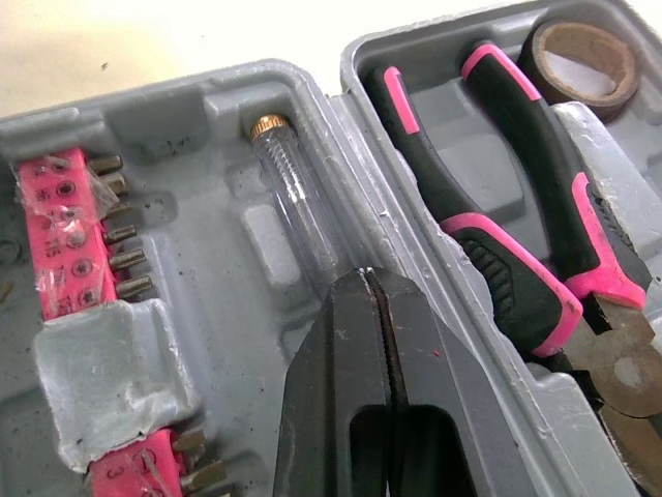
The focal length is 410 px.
Please report the distance between the lens and the spot at (x=119, y=463). I need it in inches. Just the number.
3.3
the depth at the spot at (x=254, y=388)? I need it in inches. Just the number.
3.9
The pink-handled pliers at (x=517, y=269) and the spot at (x=119, y=463): distance? I need it in inches. Just the number.
4.1
which is nearer, the spot at (x=538, y=461) or the spot at (x=371, y=142)
spot at (x=538, y=461)
Estimate the camera's range to the pink-handled pliers at (x=517, y=269). I need it in inches. Just the number.
4.1
depth from camera for the spot at (x=25, y=422)
I need it in inches. Just the number.
3.6
What's the depth to the spot at (x=169, y=88)? I need it in inches. Just the number.
4.5
I need the actual distance from the spot at (x=538, y=461) to the spot at (x=371, y=142), not the on-screen one. I need it in inches. Just the number.
3.5
